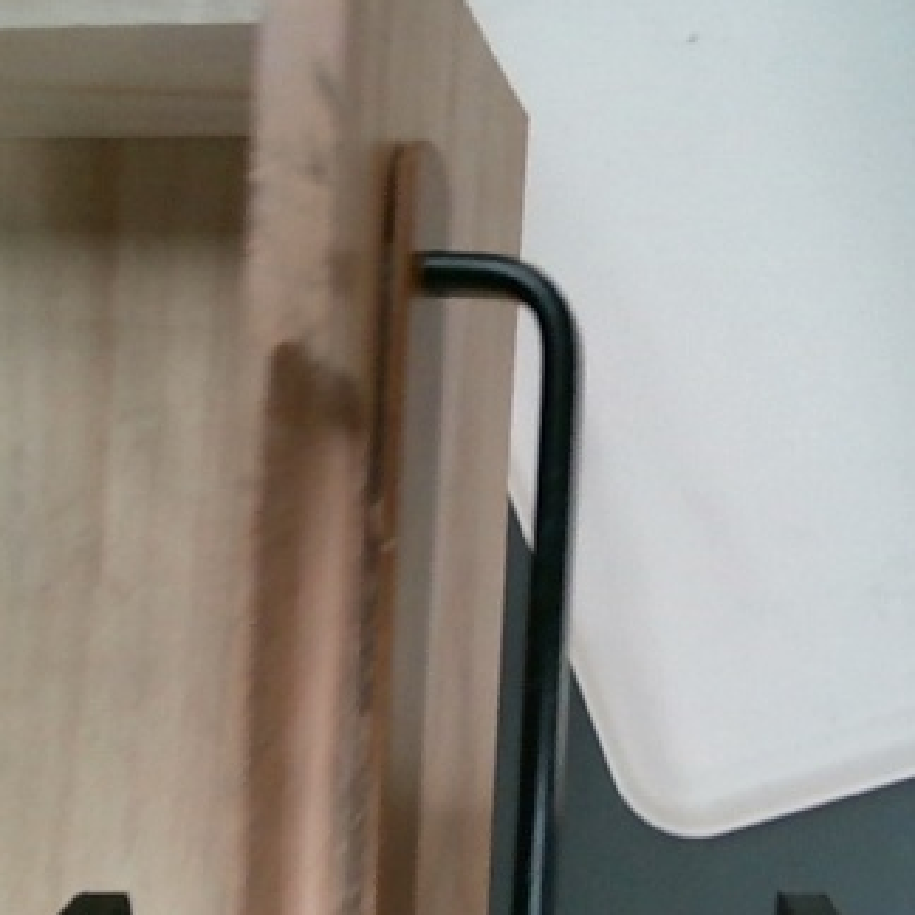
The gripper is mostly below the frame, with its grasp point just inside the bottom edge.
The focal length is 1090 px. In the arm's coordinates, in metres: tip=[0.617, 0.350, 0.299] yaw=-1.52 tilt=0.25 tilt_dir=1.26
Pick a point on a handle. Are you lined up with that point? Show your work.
Handle: at (552, 591)
Going straight down, the gripper lands at: (519, 814)
Offset right in the picture ~ 0.007 m
Offset up in the picture ~ 0.042 m
Picture right, in the arm's axes = (cos(yaw), sin(yaw)) = (cos(-1.52), sin(-1.52)) = (0.051, -0.999)
Picture up, in the arm's axes = (-sin(yaw), cos(yaw)) = (0.999, 0.051)
Move = offset right * picture right + offset up * picture up = 0.007 * (0.051, -0.999) + 0.042 * (0.999, 0.051) = (0.042, -0.005) m
Target = tip + move = (0.617, 0.350) + (0.042, -0.005) = (0.659, 0.345) m
Length of the move = sqrt(0.042**2 + (-0.005)**2) = 0.042 m
Lined up (within 0.02 m)? 0.042 >= 0.02, so no
